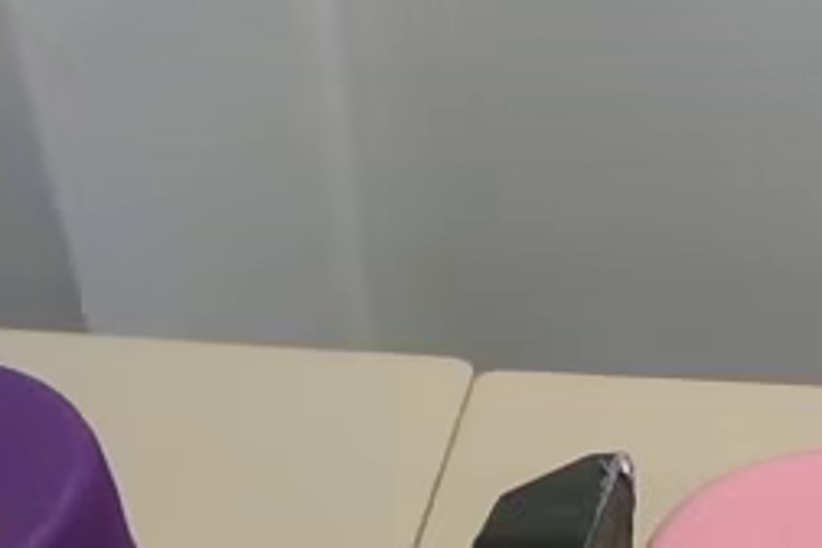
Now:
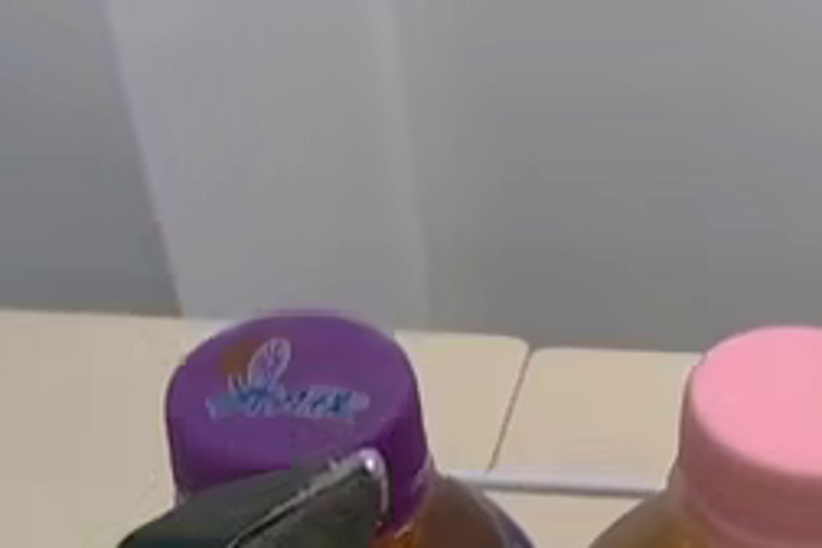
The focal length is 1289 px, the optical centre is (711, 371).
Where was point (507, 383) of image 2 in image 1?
[449, 410]
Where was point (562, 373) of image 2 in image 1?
[506, 401]
